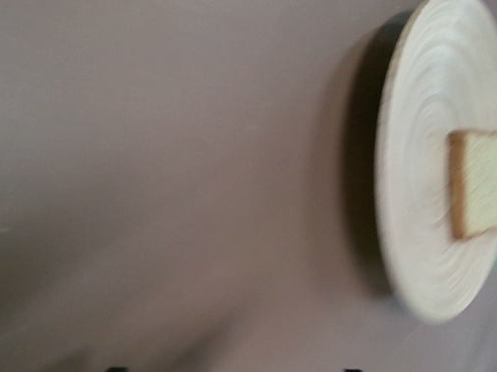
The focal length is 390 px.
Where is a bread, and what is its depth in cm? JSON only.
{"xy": [496, 182], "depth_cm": 42.5}
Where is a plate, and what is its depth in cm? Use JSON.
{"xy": [436, 239], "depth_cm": 39.1}
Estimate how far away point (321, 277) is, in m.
0.284
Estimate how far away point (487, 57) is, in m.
0.403
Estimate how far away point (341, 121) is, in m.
0.284
